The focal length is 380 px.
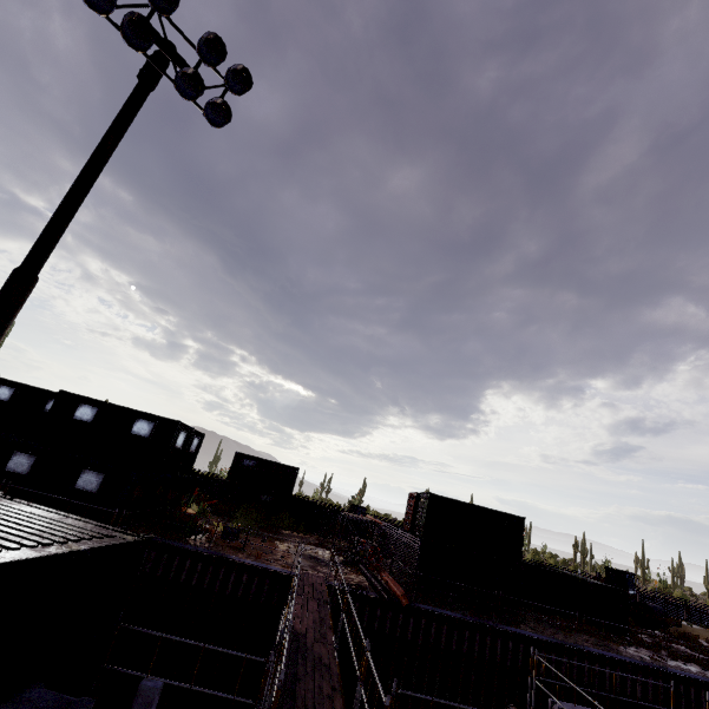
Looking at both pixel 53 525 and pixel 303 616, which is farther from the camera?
pixel 303 616

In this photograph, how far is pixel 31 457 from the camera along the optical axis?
607 inches

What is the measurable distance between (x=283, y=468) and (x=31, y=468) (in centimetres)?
2160

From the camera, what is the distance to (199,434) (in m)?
22.7

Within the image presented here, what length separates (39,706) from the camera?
121 inches

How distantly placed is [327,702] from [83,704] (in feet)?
18.6

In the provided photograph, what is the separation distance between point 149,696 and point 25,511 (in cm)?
1137

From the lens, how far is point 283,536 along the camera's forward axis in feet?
93.2

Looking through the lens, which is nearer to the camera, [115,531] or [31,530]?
[31,530]

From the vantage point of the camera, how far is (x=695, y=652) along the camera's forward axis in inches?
817

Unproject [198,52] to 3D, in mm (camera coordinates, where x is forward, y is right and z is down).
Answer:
(7656, -3092, -5946)

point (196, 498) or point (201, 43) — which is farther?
point (196, 498)

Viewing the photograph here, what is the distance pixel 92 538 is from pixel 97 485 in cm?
1377

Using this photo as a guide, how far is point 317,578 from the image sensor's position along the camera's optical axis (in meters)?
16.9

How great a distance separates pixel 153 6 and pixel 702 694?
3027 cm

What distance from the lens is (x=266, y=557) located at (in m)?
18.2

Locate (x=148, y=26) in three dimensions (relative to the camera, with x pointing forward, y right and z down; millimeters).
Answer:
(6948, -3709, -5849)

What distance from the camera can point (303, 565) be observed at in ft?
62.0

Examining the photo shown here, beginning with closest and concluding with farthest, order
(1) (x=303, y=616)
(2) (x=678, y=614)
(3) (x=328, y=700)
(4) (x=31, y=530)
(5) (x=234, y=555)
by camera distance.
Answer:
(4) (x=31, y=530), (3) (x=328, y=700), (1) (x=303, y=616), (5) (x=234, y=555), (2) (x=678, y=614)

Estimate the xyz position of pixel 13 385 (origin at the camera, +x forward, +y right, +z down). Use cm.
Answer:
(2095, -1892, 179)

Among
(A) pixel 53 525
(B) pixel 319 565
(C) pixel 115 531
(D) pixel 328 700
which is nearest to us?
(A) pixel 53 525

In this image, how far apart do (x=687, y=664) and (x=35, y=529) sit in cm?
2937

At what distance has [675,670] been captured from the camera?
56.3 feet
